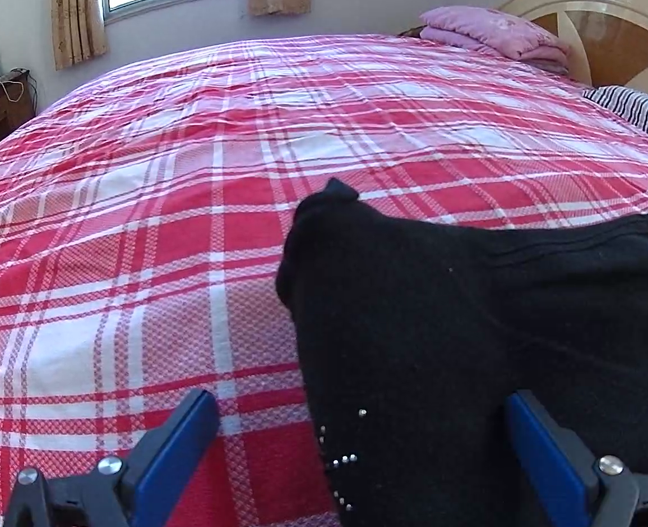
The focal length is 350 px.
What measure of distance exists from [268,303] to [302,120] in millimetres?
227

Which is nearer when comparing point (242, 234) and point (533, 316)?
point (533, 316)

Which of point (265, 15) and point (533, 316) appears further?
point (265, 15)

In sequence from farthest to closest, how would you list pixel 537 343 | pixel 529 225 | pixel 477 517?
pixel 529 225
pixel 537 343
pixel 477 517

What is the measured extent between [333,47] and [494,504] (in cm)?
98.0

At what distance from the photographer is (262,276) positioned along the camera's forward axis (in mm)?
154

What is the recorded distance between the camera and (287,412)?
0.365ft

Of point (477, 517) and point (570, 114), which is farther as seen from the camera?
point (570, 114)

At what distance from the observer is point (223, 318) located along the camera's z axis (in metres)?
0.138

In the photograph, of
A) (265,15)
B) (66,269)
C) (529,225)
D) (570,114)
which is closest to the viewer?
(66,269)

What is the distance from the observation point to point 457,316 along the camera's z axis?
0.341ft

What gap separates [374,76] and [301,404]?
1.651 ft

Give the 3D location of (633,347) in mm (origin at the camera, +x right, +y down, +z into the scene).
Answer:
(132, 33, 98)

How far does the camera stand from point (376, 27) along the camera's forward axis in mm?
1883

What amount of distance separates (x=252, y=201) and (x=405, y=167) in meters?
0.112

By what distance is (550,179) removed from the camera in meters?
0.232

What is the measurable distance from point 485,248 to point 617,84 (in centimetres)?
140.4

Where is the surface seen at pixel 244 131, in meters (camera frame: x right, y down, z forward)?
(-0.074, -0.120, 0.291)

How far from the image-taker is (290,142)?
0.885 feet

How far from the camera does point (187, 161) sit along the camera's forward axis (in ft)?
0.812

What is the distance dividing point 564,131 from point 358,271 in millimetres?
452

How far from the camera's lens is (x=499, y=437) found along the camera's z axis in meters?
0.084

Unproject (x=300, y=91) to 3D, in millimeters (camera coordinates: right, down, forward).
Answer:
(-34, -220, 400)
